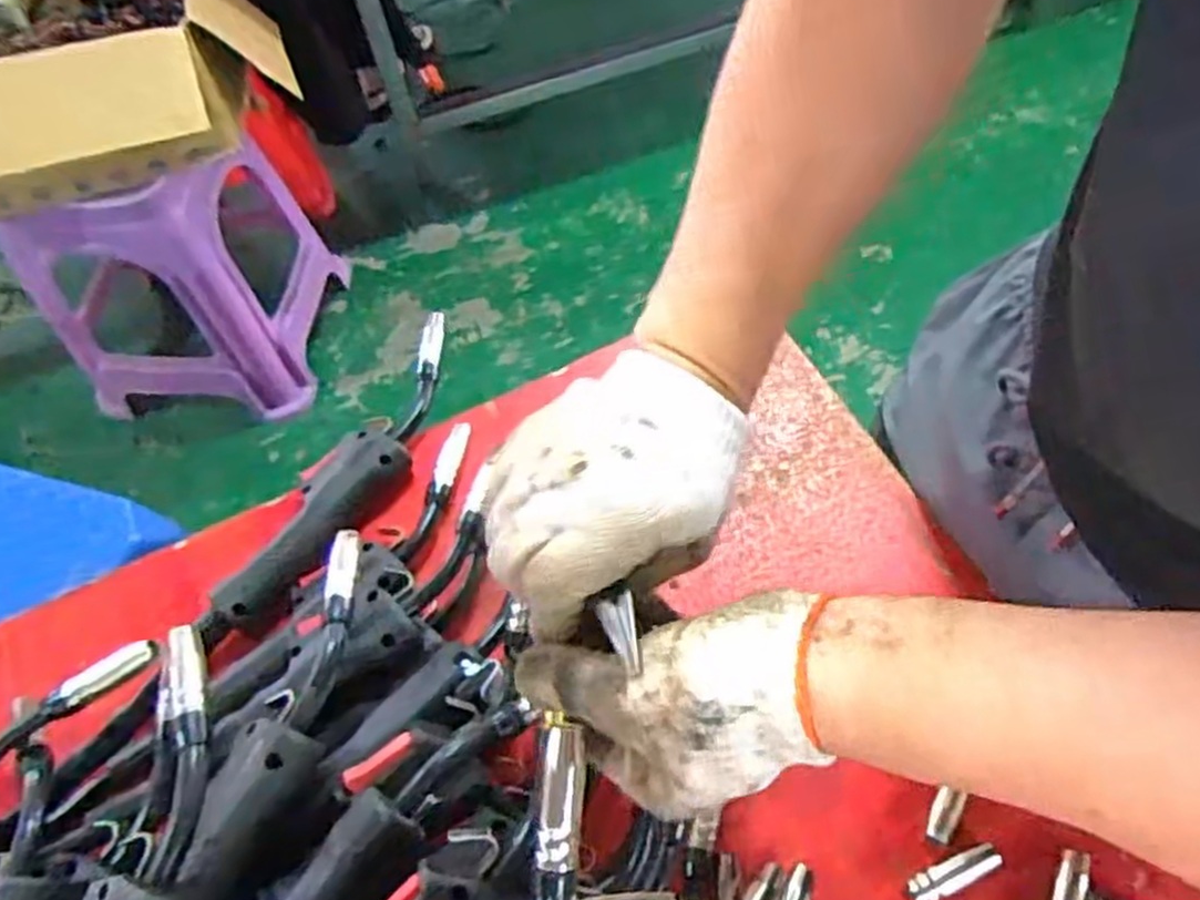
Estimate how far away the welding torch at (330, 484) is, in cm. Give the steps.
Edges: (444, 330), (203, 641)
Actual size ≈ 27.7 cm
Apparent size = sqrt((444 - 203)^2 + (641 - 330)^2) = 393 px
Focal length ≈ 880 px
Depth = focal length * actual size / apparent size = 880 * 27.7 / 393 = 62.0 cm
